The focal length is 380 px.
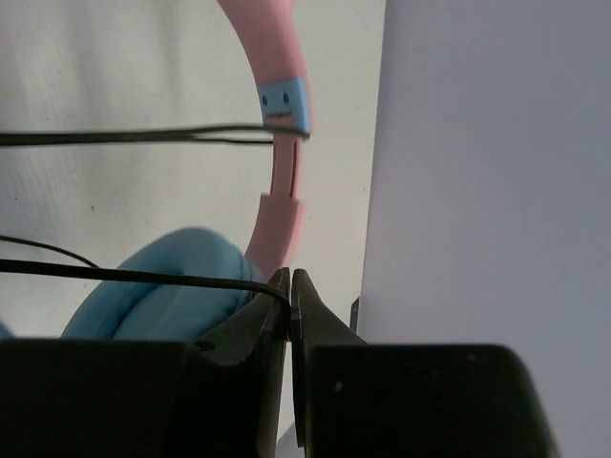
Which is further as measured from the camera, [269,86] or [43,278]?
[43,278]

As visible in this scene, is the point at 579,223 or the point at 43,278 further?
the point at 579,223

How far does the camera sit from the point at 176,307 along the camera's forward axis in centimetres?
12.7

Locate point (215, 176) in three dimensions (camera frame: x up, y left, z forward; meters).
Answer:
(0.049, 0.076, 0.312)

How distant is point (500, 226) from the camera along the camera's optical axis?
52.0 cm

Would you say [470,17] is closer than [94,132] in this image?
No

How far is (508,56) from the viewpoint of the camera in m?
0.448

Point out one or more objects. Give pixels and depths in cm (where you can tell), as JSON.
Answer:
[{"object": "pale wall", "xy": [496, 143], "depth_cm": 48.7}, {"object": "thin black cord", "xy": [143, 276]}, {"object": "light blue ear cup", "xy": [162, 290]}]

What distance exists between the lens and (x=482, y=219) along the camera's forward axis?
0.530m

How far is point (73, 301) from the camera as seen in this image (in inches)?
9.26

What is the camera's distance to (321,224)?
48.8 centimetres

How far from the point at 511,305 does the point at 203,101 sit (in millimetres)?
508

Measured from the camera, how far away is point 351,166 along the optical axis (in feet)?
1.718

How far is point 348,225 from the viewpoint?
563mm

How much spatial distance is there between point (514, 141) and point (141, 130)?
17.42 inches

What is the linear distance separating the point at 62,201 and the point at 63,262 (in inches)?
1.48

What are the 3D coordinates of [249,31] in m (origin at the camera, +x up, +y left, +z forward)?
(0.080, 0.022, 0.145)

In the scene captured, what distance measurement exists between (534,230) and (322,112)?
326mm
